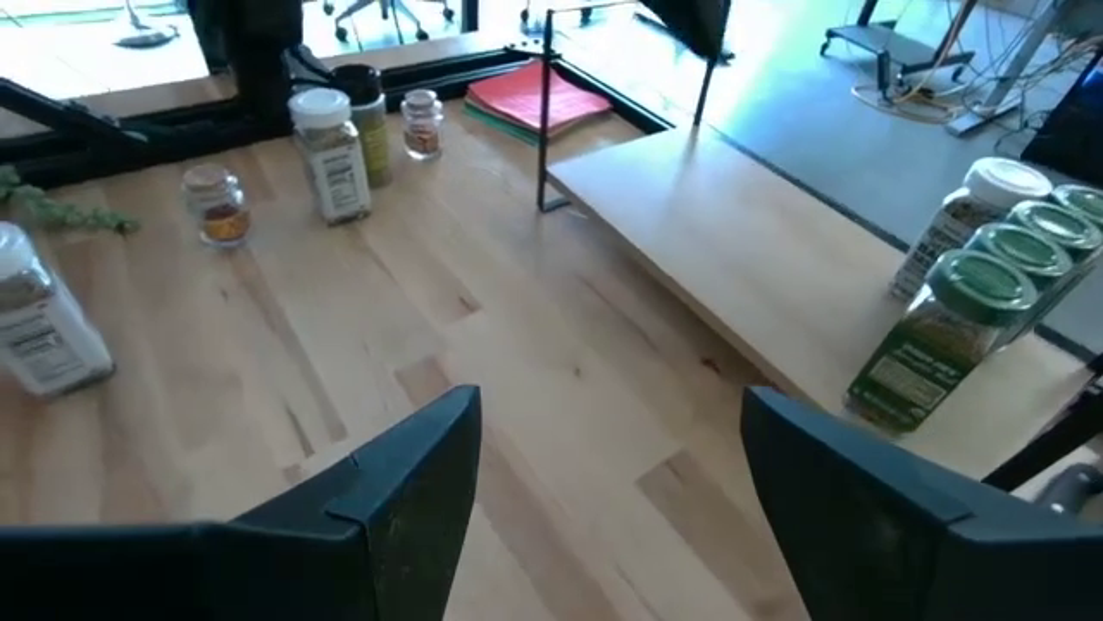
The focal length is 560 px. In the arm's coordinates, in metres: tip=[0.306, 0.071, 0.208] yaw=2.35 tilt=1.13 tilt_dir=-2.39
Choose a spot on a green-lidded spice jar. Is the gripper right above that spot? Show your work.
Green-lidded spice jar: pixel (978, 294)
Spot straight below the gripper: below the image
Gap right in the image ≈ 0.198 m
Gap up in the image ≈ 0.133 m
Image right, in the arm's axes = (cos(yaw), sin(yaw)) = (cos(2.35), sin(2.35)) = (-0.703, 0.711)
Image up, in the arm's axes = (-sin(yaw), cos(yaw)) = (-0.711, -0.703)
Move = gap right × image right + gap up × image up = 0.198 × (-0.703, 0.711) + 0.133 × (-0.711, -0.703) = (-0.234, 0.047) m
Goal = tip + move = (0.306, 0.071) + (-0.234, 0.047) = (0.072, 0.118) m
Length of the move = √((-0.234)² + 0.047²) = 0.239 m
Lined up (within 0.02 m)? 0.239 ≥ 0.02, so no
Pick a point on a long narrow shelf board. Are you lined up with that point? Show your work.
Long narrow shelf board: pixel (779, 269)
Spot straight below the gripper: below the image
Gap right in the image ≈ 0.173 m
Gap up in the image ≈ 0.269 m
Image right, in the arm's axes = (cos(yaw), sin(yaw)) = (cos(2.35), sin(2.35)) = (-0.703, 0.711)
Image up, in the arm's axes = (-sin(yaw), cos(yaw)) = (-0.711, -0.703)
Move = gap right × image right + gap up × image up = 0.173 × (-0.703, 0.711) + 0.269 × (-0.711, -0.703) = (-0.313, -0.066) m
Goal = tip + move = (0.306, 0.071) + (-0.313, -0.066) = (-0.007, 0.005) m
Length of the move = √((-0.313)² + (-0.066)²) = 0.320 m
Lined up (within 0.02 m)? 0.320 ≥ 0.02, so no
